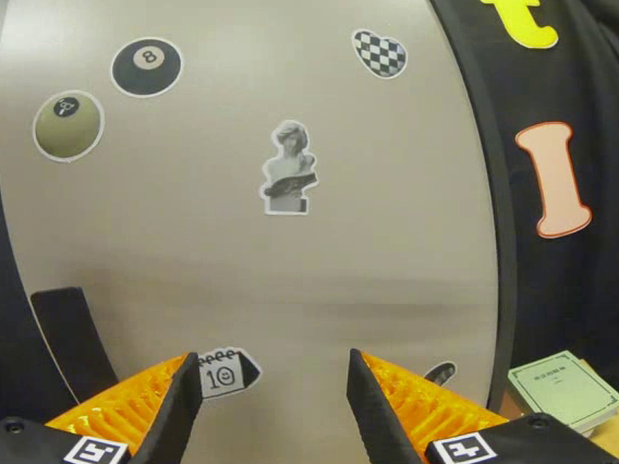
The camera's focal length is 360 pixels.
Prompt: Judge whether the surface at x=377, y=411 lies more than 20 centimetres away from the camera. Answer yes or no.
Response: No.

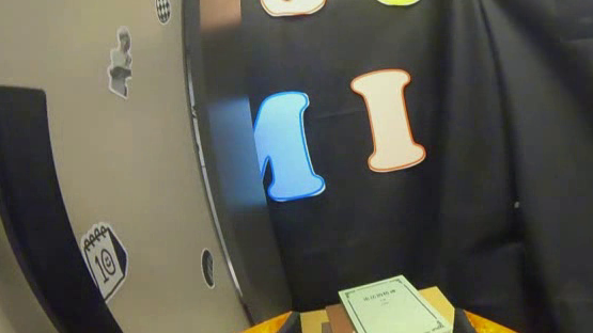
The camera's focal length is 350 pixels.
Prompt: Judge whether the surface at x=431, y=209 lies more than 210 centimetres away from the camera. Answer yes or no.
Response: No.

